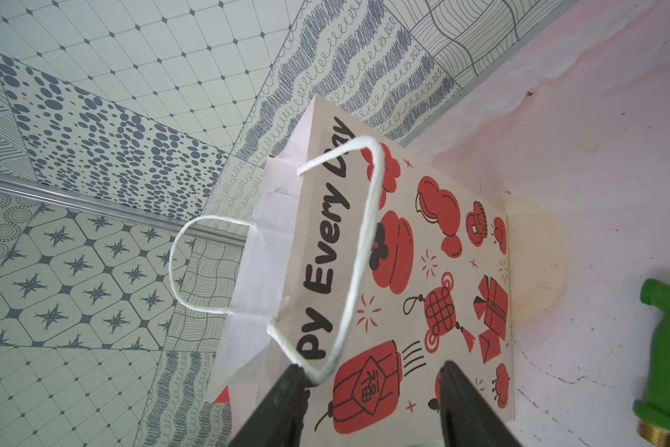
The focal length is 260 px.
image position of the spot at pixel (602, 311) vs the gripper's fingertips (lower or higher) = higher
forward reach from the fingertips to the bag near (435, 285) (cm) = 11.3
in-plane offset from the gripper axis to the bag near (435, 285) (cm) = 5.4 to the right / 5.0 down
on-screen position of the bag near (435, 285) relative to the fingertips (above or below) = above
